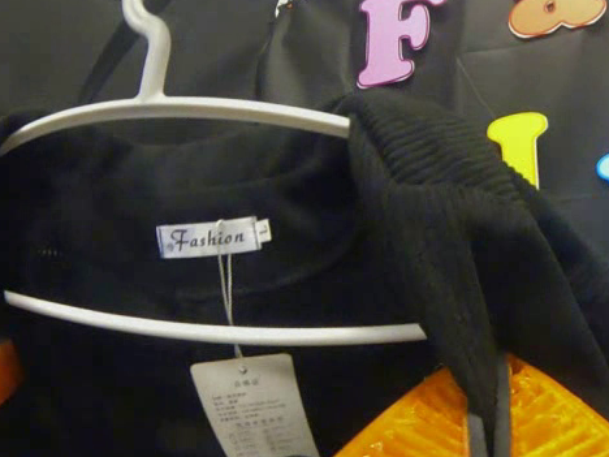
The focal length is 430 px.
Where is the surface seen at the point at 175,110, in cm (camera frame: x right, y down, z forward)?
(-5.3, -4.7, 15.1)

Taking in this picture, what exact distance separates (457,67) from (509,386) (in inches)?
35.20

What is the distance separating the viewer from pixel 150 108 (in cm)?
15.4

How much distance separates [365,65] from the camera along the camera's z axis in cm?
100.1

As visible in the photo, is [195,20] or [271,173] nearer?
[271,173]

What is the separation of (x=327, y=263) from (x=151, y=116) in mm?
100

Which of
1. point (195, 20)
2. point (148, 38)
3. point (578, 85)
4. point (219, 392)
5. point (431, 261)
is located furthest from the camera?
point (195, 20)

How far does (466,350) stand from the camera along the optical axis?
0.107 m

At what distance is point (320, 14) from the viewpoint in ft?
3.723

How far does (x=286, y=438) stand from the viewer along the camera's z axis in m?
0.186

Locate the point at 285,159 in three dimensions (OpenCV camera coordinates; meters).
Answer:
(-0.009, -0.033, 0.181)

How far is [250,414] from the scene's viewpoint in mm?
184

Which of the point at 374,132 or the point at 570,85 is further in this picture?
the point at 570,85

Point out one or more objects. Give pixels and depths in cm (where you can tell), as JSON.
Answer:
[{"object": "paper tag", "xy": [247, 415], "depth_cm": 18.4}, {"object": "garment", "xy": [436, 220], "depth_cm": 11.3}, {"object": "white hanger", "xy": [176, 110]}]

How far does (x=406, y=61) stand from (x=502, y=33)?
24.7 cm

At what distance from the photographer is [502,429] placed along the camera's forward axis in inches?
3.34

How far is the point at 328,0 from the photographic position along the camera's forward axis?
1.133m

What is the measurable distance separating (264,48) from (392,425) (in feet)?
4.407
